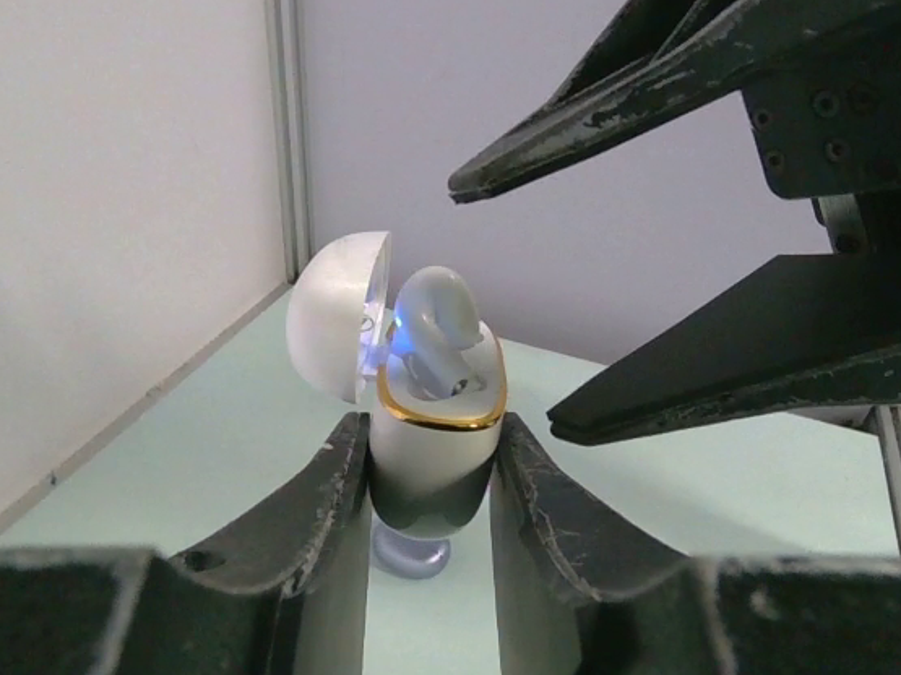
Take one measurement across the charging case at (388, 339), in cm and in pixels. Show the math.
Real span: about 5.3 cm
Endpoints: (333, 243), (481, 502)
Apparent span = sqrt((481 - 333)^2 + (502 - 243)^2) = 298 px
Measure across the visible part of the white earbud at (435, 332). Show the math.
Real span: about 1.4 cm
Endpoints: (397, 345), (477, 318)
Apparent span = sqrt((477 - 397)^2 + (345 - 318)^2) = 84 px
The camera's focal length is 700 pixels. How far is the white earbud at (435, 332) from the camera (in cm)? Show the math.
Distance from the camera = focal length * real span / apparent span = 700 * 1.4 / 84 = 11.7 cm
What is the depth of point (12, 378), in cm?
57.9
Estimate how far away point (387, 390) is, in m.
0.12
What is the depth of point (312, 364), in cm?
11.4
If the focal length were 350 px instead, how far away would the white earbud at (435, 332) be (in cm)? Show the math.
Distance from the camera = focal length * real span / apparent span = 350 * 1.4 / 84 = 5.8 cm
